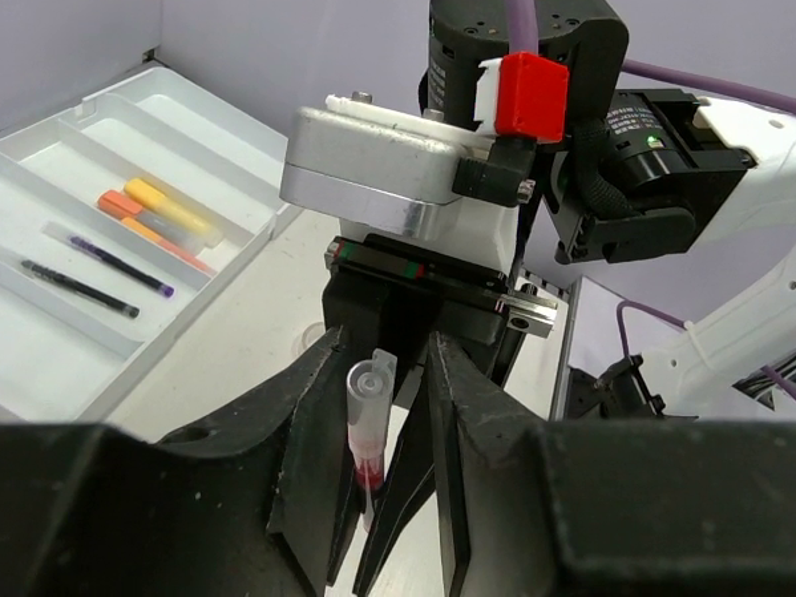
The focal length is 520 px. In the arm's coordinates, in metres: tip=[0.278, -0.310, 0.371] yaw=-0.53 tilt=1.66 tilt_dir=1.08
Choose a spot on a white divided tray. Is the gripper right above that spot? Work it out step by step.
White divided tray: pixel (68, 357)
Spot straight below the gripper: (389, 341)
Error right in the picture ~ -0.185 m
Error up in the picture ~ 0.175 m, ignoring height (the point only appears below the landing spot because of the viewpoint)
Picture right, in the arm's axes = (cos(yaw), sin(yaw)) = (cos(-0.53), sin(-0.53)) = (0.863, -0.506)
Picture up, in the arm's axes = (-sin(yaw), cos(yaw)) = (0.506, 0.863)
Move = error right * picture right + error up * picture up = -0.185 * (0.863, -0.506) + 0.175 * (0.506, 0.863) = (-0.071, 0.245) m
New position = tip + move = (0.278, -0.310) + (-0.071, 0.245) = (0.207, -0.065) m
Length of the move = sqrt((-0.071)**2 + 0.245**2) = 0.255 m
Lined up (within 0.02 m)? 0.255 >= 0.02, so no
